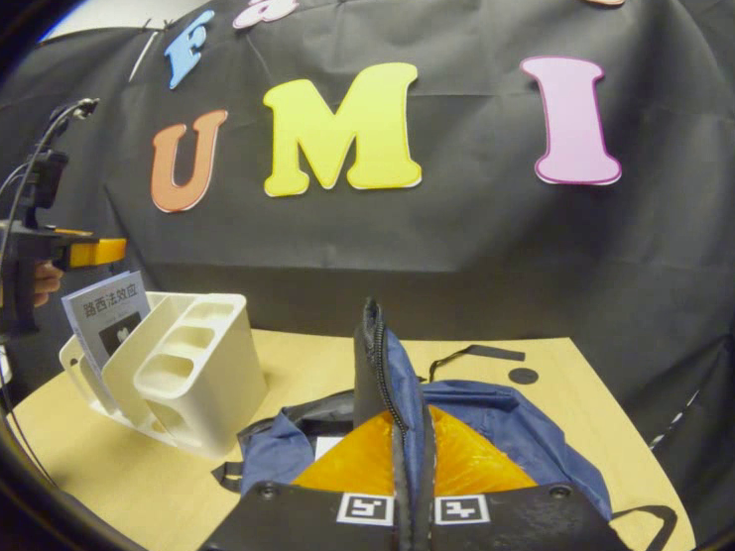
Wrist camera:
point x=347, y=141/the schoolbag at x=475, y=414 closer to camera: The schoolbag at x=475, y=414
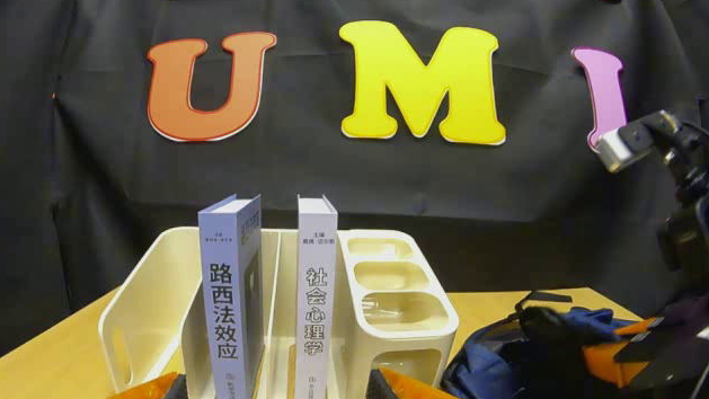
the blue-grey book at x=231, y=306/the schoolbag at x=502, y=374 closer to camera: The blue-grey book
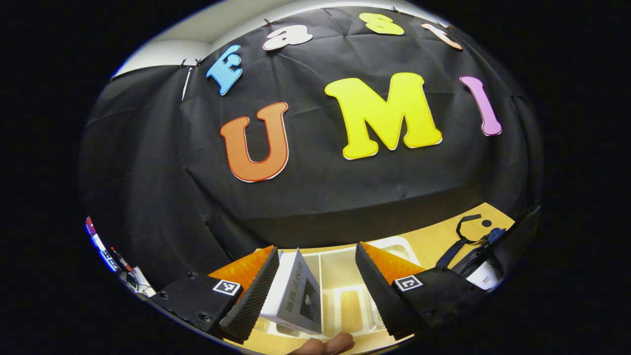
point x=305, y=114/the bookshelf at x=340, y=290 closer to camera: The bookshelf at x=340, y=290
